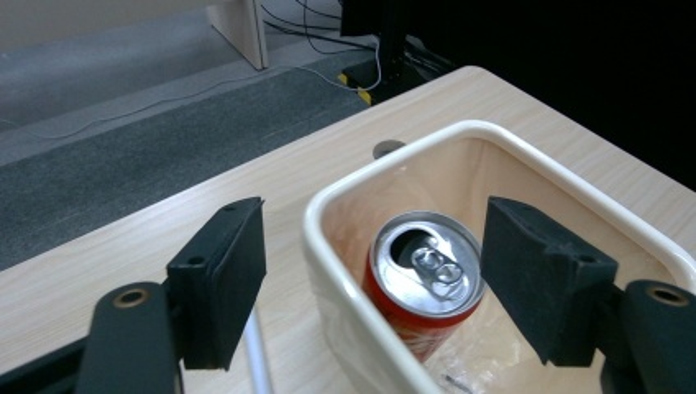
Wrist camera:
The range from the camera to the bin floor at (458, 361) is 276 millimetres.
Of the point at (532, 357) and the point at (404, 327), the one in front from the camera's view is the point at (404, 327).
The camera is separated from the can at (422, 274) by 160 millimetres.
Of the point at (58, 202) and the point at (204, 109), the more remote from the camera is the point at (204, 109).
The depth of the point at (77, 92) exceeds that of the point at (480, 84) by 992 millimetres.
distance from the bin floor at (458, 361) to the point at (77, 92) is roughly 1855 millimetres
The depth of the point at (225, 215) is 88 millimetres.
